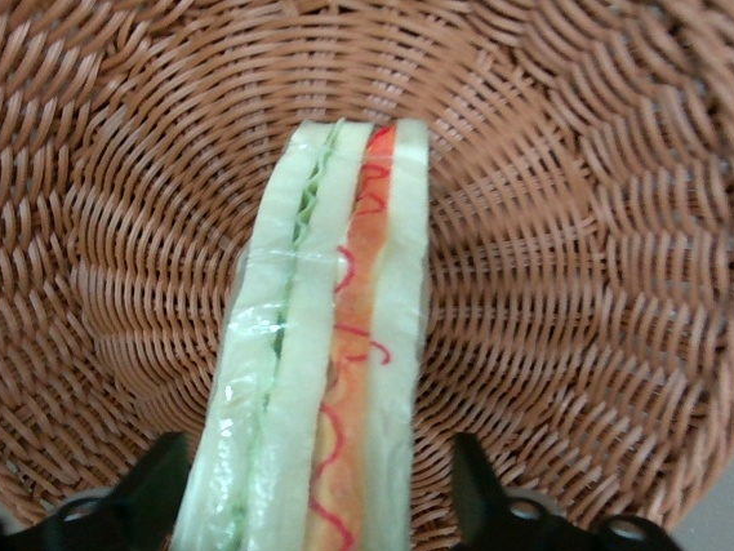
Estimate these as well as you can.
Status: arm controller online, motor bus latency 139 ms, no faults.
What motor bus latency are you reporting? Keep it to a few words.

139 ms

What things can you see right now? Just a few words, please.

A wrapped sandwich, a woven basket, gripper fingers

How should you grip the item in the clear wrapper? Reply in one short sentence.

I should close gently on its sides so it doesn't get squashed.

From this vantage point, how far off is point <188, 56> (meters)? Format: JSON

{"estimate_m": 0.183}

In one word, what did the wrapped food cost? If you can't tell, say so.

Unknown

